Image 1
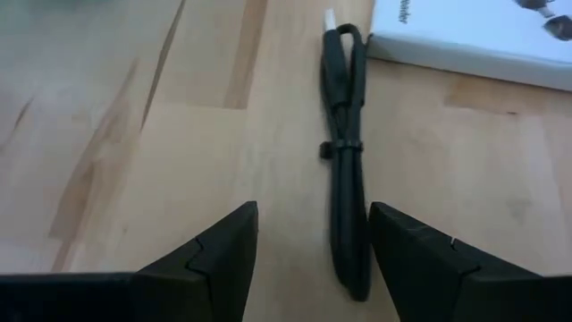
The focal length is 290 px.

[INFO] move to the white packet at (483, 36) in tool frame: right 8 centimeters / up 7 centimeters / forward 4 centimeters
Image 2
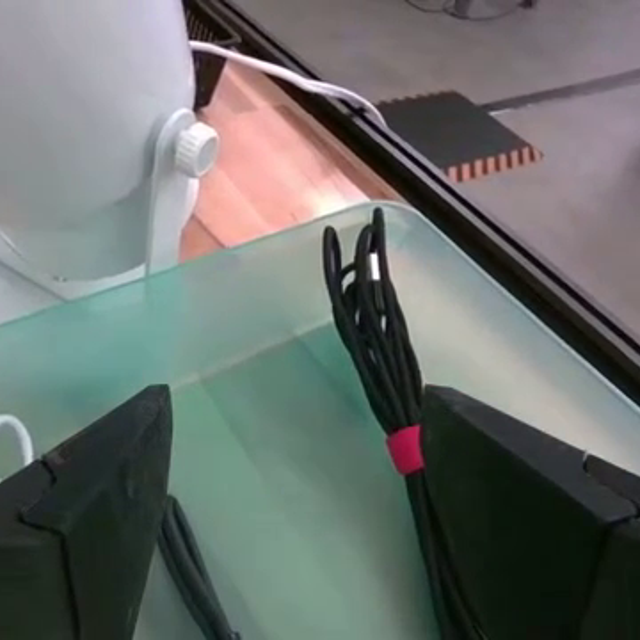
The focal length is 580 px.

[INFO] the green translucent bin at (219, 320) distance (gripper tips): 14 centimeters
